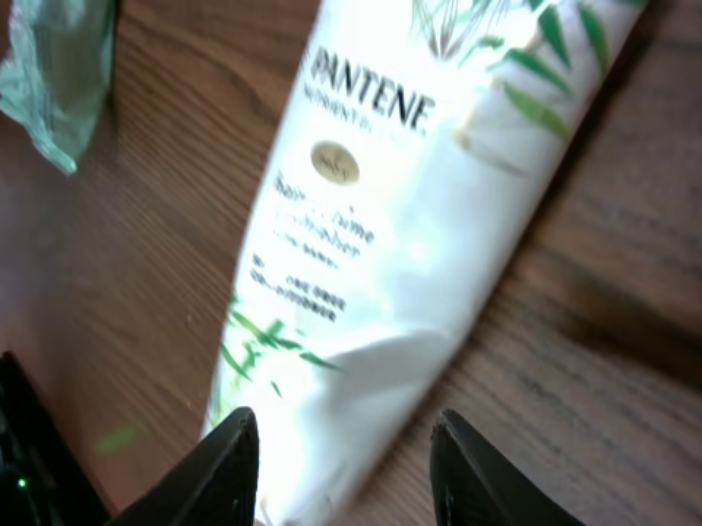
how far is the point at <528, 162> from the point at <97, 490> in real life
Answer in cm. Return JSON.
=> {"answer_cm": 40.9}
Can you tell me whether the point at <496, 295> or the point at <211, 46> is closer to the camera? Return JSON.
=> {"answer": "point at <496, 295>"}
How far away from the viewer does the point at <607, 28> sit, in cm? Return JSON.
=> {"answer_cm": 8.4}
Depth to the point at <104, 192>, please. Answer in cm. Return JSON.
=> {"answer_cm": 24.4}
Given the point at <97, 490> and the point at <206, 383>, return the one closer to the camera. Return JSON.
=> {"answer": "point at <206, 383>"}
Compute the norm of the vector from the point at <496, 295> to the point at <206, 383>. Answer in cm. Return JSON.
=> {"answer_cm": 15.1}
